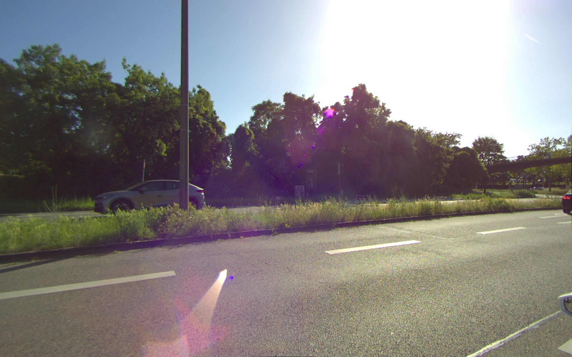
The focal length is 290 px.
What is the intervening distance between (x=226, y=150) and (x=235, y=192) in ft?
13.6

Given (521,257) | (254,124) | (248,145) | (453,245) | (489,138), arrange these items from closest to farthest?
(521,257)
(453,245)
(248,145)
(254,124)
(489,138)

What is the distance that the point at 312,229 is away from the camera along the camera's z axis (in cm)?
891

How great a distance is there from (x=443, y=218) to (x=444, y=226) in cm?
236

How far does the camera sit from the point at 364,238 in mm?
7715

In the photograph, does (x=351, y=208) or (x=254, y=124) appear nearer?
(x=351, y=208)

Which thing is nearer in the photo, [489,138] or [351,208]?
[351,208]

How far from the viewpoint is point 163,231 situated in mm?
6923

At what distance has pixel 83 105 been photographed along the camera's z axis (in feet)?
63.8

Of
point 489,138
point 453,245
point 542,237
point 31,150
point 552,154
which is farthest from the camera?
point 489,138

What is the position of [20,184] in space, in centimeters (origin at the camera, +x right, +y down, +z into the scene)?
(-1928, 26, 2109)

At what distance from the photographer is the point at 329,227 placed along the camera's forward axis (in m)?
9.31

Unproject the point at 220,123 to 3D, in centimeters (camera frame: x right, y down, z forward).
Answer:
(-704, -571, 3035)

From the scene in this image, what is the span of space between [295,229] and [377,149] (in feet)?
101

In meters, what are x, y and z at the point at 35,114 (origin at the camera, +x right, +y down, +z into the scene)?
(-15.07, -3.77, 17.50)

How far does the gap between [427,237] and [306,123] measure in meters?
28.2

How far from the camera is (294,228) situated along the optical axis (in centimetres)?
861

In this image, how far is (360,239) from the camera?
764cm

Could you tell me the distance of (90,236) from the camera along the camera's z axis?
606 cm

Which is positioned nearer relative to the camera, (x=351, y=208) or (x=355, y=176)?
(x=351, y=208)

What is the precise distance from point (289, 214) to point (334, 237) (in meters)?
2.03

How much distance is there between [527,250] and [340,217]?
5070 mm

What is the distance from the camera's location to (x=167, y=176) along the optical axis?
2651 centimetres
